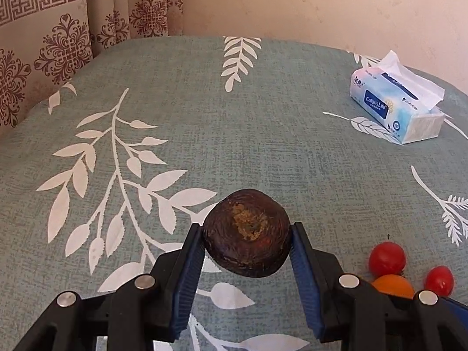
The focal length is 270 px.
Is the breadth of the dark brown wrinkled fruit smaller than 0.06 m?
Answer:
yes
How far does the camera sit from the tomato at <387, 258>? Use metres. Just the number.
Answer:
0.163
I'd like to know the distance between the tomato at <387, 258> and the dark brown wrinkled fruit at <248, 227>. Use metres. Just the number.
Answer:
0.120
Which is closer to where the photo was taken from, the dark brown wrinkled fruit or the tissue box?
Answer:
dark brown wrinkled fruit
